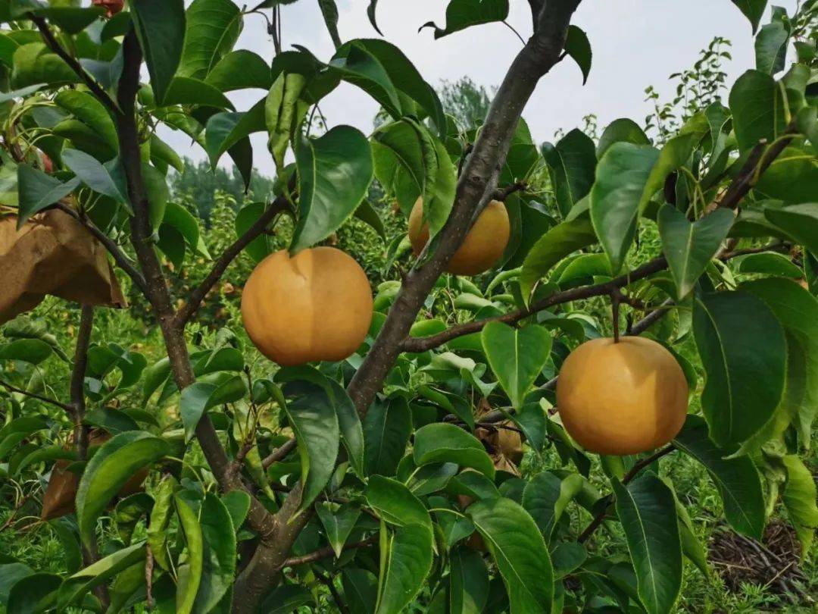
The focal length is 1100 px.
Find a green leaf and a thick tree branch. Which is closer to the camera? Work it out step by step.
Green leaf: at (738, 364), depth ≈ 75.7 cm
Thick tree branch: at (157, 277), depth ≈ 87.9 cm
Compare the depths: 75.7 < 87.9
Closer to the camera: green leaf
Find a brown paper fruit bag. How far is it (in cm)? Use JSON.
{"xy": [71, 481], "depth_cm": 110.1}
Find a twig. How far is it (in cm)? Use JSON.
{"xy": [564, 298], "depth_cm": 87.2}
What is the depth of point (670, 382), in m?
0.845
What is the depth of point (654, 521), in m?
0.957
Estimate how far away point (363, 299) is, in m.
0.832
